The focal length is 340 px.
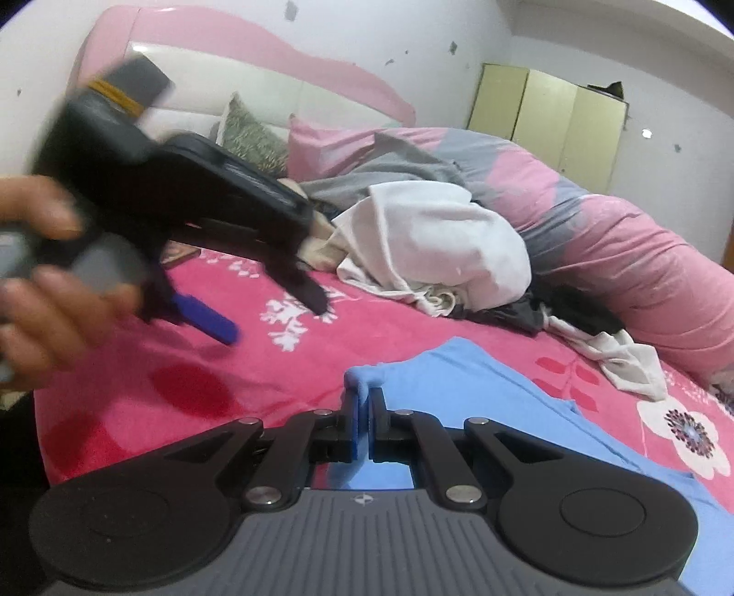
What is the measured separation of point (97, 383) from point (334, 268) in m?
0.377

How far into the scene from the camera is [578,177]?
171.1cm

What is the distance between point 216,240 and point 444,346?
26.5 centimetres

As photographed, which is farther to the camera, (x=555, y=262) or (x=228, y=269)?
(x=555, y=262)

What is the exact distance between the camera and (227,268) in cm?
40.6

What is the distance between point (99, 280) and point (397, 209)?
406mm

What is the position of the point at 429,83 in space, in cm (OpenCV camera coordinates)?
(35.8, -129.5, 156.5)

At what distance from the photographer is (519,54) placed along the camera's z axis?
1959 mm

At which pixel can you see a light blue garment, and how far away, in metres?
(481, 389), 0.308 metres

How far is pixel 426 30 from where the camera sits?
1.340 m

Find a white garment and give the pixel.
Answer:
(440, 243)

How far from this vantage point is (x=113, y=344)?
0.616 ft

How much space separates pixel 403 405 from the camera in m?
0.253

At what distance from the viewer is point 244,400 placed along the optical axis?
0.207 m

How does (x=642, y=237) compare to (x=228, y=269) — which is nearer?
(x=228, y=269)

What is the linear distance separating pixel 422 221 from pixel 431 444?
423 mm

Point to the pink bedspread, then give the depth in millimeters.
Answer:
(390, 330), 386 millimeters

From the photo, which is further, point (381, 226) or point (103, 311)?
point (381, 226)

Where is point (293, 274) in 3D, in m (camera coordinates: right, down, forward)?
(-0.036, -0.021, 0.172)

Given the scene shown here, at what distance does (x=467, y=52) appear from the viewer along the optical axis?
5.478 ft
